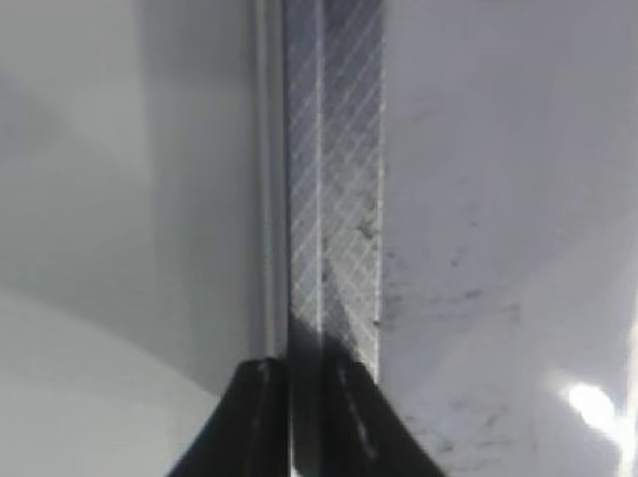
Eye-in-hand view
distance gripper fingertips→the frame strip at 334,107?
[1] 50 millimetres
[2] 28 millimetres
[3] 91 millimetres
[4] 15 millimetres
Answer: 1
